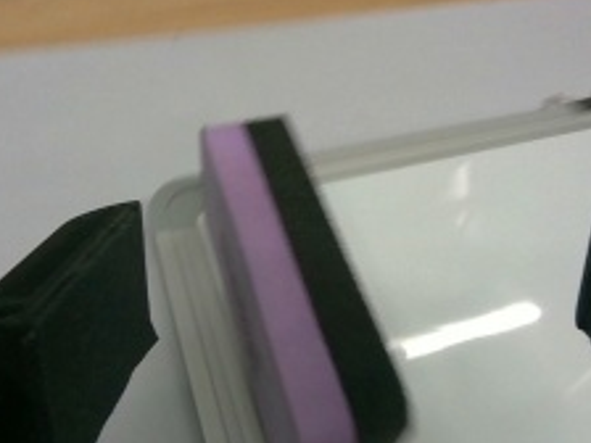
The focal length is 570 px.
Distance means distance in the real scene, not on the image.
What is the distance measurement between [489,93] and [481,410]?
0.579 ft

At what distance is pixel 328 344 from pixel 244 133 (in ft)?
0.24

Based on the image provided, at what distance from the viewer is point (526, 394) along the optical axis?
0.19 meters

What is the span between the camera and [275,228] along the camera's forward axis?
157 mm

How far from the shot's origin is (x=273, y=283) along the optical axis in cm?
14.6

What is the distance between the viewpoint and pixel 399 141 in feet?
0.83

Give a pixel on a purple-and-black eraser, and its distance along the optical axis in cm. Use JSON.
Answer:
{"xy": [302, 323], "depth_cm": 14.0}

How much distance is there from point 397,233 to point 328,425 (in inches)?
4.26

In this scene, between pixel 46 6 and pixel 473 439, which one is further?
pixel 46 6

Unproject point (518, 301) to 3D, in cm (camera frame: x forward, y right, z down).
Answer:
(20.7, 8.2, 2.9)

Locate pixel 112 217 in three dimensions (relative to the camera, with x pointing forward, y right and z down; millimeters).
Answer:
(93, -30, -1)

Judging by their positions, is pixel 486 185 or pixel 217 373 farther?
pixel 486 185

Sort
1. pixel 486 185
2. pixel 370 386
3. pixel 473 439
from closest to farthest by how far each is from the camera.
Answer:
pixel 370 386 < pixel 473 439 < pixel 486 185

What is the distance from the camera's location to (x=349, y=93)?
0.29 metres

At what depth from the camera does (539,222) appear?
23.2cm

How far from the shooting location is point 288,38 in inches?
12.43

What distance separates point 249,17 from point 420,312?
23.2 centimetres

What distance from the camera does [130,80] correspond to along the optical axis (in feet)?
0.93
